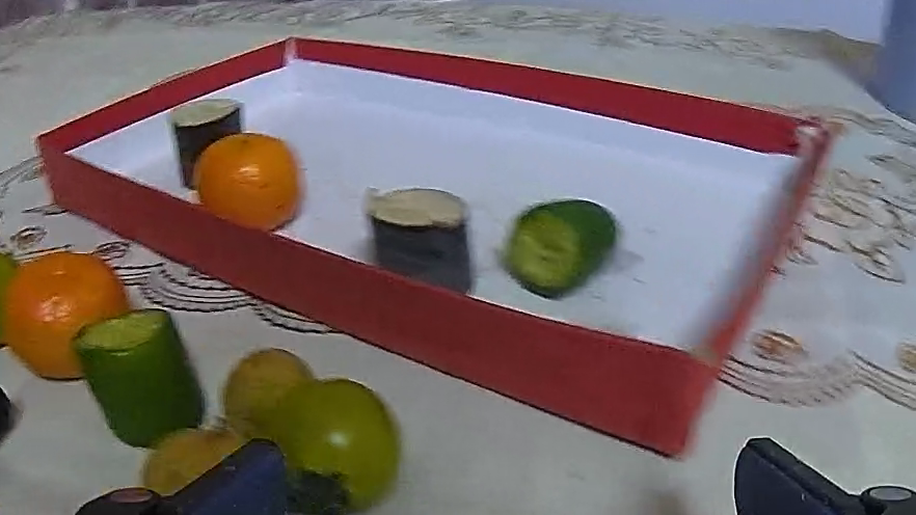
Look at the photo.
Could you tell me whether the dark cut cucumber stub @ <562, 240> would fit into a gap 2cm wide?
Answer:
nope
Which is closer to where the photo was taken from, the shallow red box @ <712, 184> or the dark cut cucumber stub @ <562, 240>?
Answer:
dark cut cucumber stub
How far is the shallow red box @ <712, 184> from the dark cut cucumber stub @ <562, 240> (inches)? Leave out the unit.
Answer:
4.6
